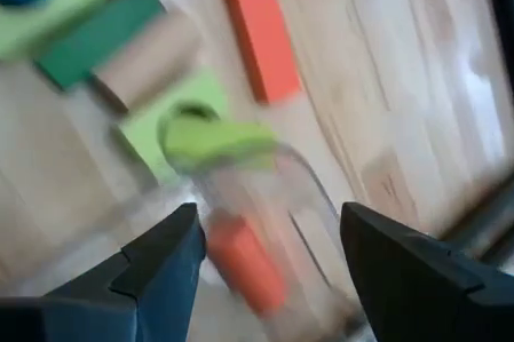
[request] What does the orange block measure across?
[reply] 32 mm
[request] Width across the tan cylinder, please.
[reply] 29 mm
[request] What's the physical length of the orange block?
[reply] 73 mm
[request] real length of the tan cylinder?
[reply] 63 mm
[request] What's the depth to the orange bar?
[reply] 242 mm
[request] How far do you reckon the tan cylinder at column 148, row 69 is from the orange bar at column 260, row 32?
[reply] 83 mm
